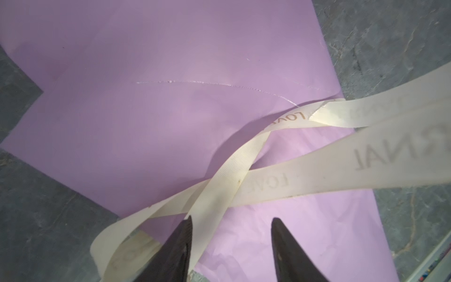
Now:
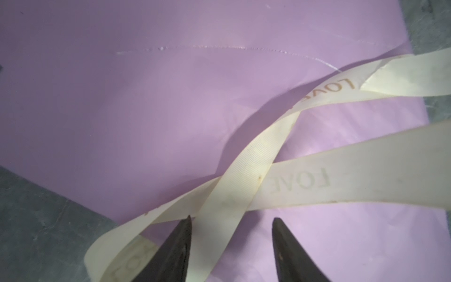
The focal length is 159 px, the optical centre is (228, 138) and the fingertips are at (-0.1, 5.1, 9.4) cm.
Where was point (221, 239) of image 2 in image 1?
[208, 230]
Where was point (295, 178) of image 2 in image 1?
[265, 181]
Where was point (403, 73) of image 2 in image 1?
[334, 111]
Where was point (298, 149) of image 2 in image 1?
[269, 161]
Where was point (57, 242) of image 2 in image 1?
[51, 243]
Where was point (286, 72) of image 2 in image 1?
[260, 104]
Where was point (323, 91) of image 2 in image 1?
[284, 119]
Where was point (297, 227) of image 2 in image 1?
[267, 221]
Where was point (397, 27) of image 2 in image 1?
[333, 80]
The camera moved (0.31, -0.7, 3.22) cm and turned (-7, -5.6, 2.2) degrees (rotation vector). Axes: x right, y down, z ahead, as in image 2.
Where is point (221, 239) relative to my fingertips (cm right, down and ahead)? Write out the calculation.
Same point in image 1: (208, 230)
Lens distortion: small
With the camera's turn undone = (208, 230) rotated by (7, 5.6, -2.2) degrees = (227, 206)
Shift in y = 206 - 239 = -33 px
Pixels from centre = 206 - 138 = 68 px
Depth = (focal length * move down - pixels from centre * move ahead) / shift = (159 * (-0.7) - 68 * 3.22) / (-33) = (-111.3 - 218.96) / (-33) = -330.26 / (-33) = 10.0 cm
Right of the camera: about -0.4 cm
Down from the camera: about 5.9 cm
Offset = (right, down, depth) - fingertips = (-0.4, 5.9, 10.0) - (-0.1, 5.1, 9.4) = (-0.3, 0.8, 0.6) cm
Is that point where the fingertips would close? maybe
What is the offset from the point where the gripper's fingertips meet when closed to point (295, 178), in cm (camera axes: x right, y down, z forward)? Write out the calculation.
Same point in image 1: (265, 181)
Lens distortion: small
With the camera's turn undone = (265, 181) rotated by (7, 5.6, -2.2) degrees = (282, 160)
Shift in y = 160 - 178 = -18 px
Pixels from centre = 160 - 138 = 22 px
Depth = (focal length * move down - pixels from centre * move ahead) / shift = (159 * (-0.7) - 22 * 3.22) / (-18) = (-111.3 - 70.84) / (-18) = -182.14 / (-18) = 10.1 cm
Right of the camera = (x - centre x) * depth / focal length = (295 - 228) * 10.1 / 159 = 4.3 cm
Down from the camera = (y - centre y) * depth / focal length = (178 - 138) * 10.1 / 159 = 2.5 cm
Offset = (right, down, depth) - fingertips = (4.3, 2.5, 10.1) - (-0.1, 5.1, 9.4) = (4.4, -2.6, 0.7) cm
Is that point where the fingertips would close? no
